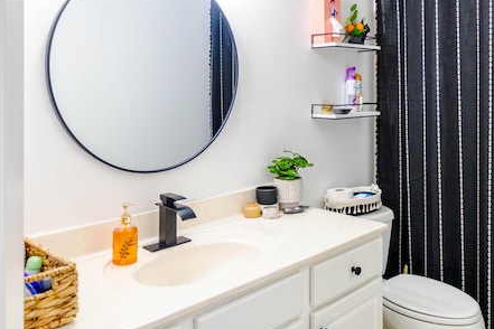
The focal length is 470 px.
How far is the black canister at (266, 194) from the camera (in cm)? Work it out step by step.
Opposite edges: (255, 195), (278, 195)
Real size ≈ 9.5 cm
Size in pixels = 278 − 255 = 23 px
Depth = focal length × real size ÷ size in pixels = 470 × 9.5 ÷ 23 = 194.1 cm
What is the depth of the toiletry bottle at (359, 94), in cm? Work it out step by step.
Opposite edges: (359, 73), (358, 111)
Real size ≈ 19.4 cm
Size in pixels = √((359 − 358)² + (111 − 73)²) = 38 px
Depth = focal length × real size ÷ size in pixels = 470 × 19.4 ÷ 38 = 239.9 cm
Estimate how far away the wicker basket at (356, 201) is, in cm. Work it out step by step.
Opposite edges: (323, 203), (381, 197)
Real size ≈ 28.4 cm
Size in pixels = √((381 − 323)² + (203 − 197)²) = 58 px
Depth = focal length × real size ÷ size in pixels = 470 × 28.4 ÷ 58 = 230.1 cm
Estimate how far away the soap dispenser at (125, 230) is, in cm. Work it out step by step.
Opposite edges: (126, 203), (124, 265)
Real size ≈ 19.3 cm
Size in pixels = √((126 − 124)² + (265 − 203)²) = 62 px
Depth = focal length × real size ÷ size in pixels = 470 × 19.3 ÷ 62 = 146.3 cm
